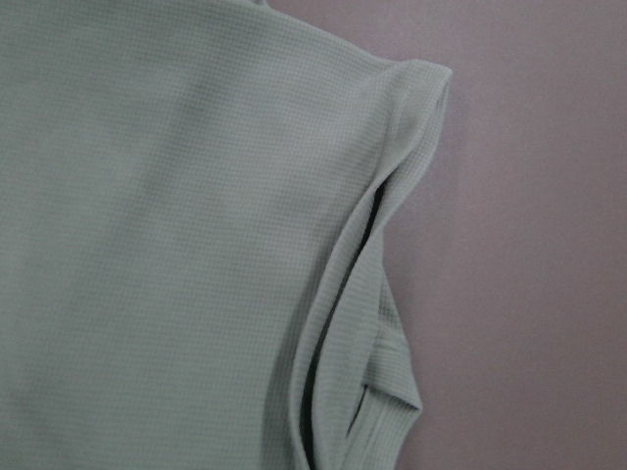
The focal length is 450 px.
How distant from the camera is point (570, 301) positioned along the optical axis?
229 mm

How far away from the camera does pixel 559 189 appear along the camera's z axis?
241 millimetres

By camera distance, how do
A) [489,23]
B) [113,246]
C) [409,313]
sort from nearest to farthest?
[113,246] < [409,313] < [489,23]

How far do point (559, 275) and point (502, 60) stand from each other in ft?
0.399

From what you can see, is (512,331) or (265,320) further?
(512,331)

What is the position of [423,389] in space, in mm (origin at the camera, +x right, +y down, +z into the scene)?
(49, 70, 204)

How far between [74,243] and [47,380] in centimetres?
5.5

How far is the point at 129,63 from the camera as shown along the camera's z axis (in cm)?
20.6

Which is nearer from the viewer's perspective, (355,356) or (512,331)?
(355,356)

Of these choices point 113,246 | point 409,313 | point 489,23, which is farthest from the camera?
point 489,23

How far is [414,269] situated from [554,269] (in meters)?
0.076

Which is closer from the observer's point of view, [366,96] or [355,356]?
[355,356]

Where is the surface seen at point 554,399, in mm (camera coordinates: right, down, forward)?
(115, 79, 216)

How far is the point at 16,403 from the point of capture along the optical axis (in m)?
0.171

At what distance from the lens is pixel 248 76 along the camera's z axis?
0.713 feet

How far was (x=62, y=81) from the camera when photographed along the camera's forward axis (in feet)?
0.659

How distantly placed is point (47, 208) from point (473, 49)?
227 mm

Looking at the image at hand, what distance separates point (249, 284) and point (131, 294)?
1.90 inches

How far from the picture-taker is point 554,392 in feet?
0.711

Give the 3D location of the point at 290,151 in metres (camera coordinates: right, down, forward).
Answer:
(-0.012, -0.039, 0.215)

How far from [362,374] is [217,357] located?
0.062 metres

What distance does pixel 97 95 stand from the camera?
0.665 ft

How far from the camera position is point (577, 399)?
0.218 metres
